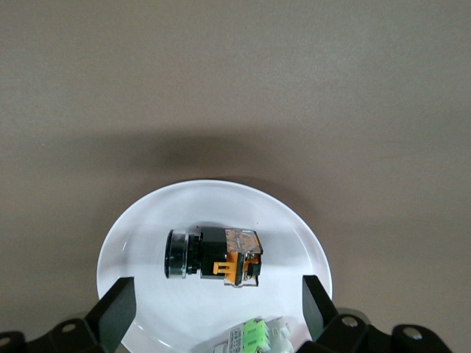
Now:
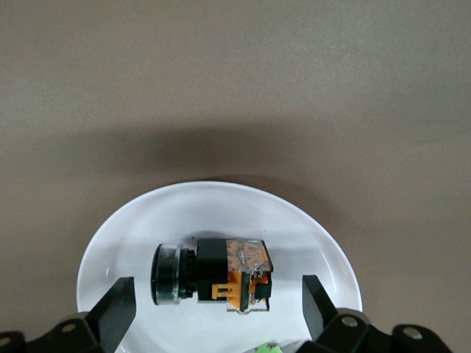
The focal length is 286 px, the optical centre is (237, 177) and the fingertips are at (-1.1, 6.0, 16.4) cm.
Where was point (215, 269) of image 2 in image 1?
[217, 250]
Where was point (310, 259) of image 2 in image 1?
[292, 248]
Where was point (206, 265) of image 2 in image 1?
[209, 247]
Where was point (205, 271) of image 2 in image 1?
[208, 252]
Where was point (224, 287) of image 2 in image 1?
[223, 265]
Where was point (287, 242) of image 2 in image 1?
[274, 233]
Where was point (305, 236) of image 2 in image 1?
[289, 229]
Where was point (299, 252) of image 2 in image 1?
[284, 242]
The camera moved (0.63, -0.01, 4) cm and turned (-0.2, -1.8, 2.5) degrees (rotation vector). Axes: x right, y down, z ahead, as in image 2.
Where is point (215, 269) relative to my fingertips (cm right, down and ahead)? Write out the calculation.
Match in image 1: (217, 250)
Lens distortion: small
Without the rotation = (217, 250) rotated by (0.2, 1.8, -2.5) degrees = (229, 249)
Parallax in y = 249 - 269 = -20 px
Pixels from centre = 249 - 177 = 72 px
Depth = (focal length · move down - pixels from centre · move ahead) / parallax = (286 · (-0.01) - 72 · 4) / (-20) = (-2.86 - 288) / (-20) = -290.86 / (-20) = 14.5 cm
Right of the camera = (x - centre x) · depth / focal length = (215 - 237) · 14.5 / 286 = -1.1 cm
Down from the camera = (y - centre y) · depth / focal length = (269 - 177) · 14.5 / 286 = 4.7 cm
From the fingertips = (right, down, depth) - fingertips = (-1.1, 4.7, 14.5) - (-1.1, 6.0, 16.4) = (0.0, -1.3, -1.9) cm
Between the fingers? maybe
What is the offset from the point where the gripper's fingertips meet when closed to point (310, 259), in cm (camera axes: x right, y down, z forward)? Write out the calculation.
Match in image 1: (292, 248)
Lens distortion: small, but the shift is too small to rely on once the turn is undone
Depth by eye ≈ 18.1 cm
Right of the camera = (x - centre x) · depth / focal length = (310 - 237) · 18.1 / 286 = 4.6 cm
Down from the camera = (y - centre y) · depth / focal length = (259 - 177) · 18.1 / 286 = 5.2 cm
From the fingertips = (right, down, depth) - fingertips = (4.6, 5.2, 18.1) - (-1.1, 6.0, 16.4) = (5.7, -0.8, 1.7) cm
Between the fingers? no
